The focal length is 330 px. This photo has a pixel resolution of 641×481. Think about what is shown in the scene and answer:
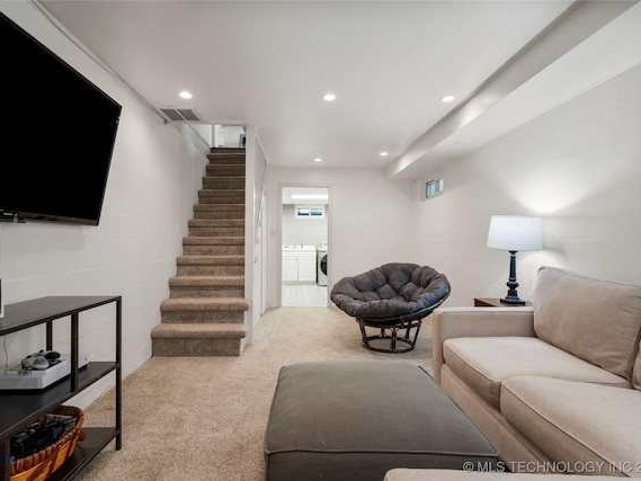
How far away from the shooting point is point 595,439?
3.45ft

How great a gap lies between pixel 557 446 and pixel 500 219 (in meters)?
1.82

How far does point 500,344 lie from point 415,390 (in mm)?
849

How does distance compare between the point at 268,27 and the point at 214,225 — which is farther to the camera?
the point at 214,225

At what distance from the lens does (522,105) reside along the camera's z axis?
97.0 inches

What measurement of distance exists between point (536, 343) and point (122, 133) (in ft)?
10.4

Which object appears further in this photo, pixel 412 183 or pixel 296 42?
pixel 412 183

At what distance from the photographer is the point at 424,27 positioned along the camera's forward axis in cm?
184

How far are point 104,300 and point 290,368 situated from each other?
102cm

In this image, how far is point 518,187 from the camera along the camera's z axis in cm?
297

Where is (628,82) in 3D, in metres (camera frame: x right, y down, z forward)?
(1.80, -0.92, 1.98)

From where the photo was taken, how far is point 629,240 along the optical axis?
197cm

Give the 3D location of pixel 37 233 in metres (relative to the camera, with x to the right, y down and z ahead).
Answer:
(-1.50, -0.04, 1.67)

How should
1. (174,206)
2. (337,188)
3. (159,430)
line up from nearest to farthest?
(159,430)
(174,206)
(337,188)

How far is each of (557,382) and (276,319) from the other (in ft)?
11.6

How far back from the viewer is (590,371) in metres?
1.55

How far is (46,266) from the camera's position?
1.73 m

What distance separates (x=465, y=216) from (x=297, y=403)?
3316mm

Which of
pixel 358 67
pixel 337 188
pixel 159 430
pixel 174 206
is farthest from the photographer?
pixel 337 188

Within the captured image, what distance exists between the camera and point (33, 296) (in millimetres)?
1638

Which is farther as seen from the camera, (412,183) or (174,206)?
(412,183)

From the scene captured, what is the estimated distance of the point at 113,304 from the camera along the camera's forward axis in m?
2.32

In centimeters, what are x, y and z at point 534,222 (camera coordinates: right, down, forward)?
(161, -14, 253)
